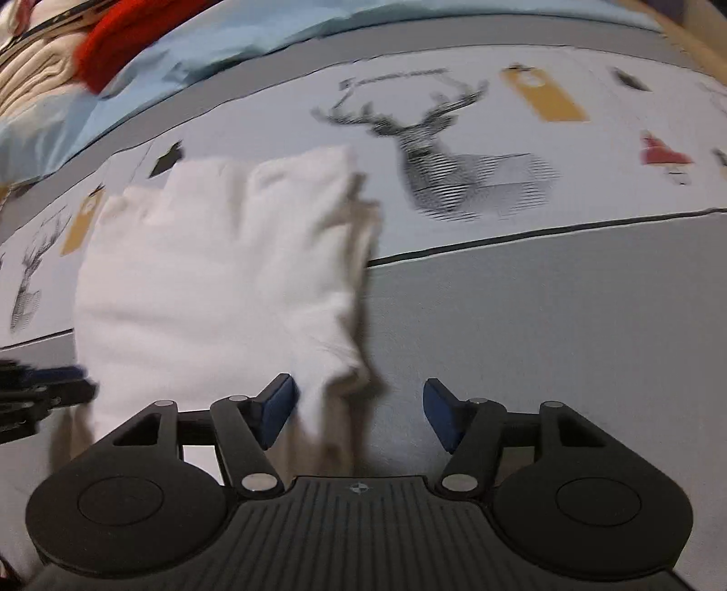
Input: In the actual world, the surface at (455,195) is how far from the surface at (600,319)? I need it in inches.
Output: 5.5 in
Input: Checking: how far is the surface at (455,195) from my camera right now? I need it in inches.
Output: 9.5 in
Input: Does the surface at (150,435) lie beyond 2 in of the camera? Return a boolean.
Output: true
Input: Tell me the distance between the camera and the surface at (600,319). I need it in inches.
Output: 7.0 in
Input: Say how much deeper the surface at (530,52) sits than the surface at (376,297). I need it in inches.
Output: 4.4 in
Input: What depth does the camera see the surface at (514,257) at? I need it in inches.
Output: 8.3 in
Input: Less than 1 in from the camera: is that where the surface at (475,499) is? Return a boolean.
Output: false
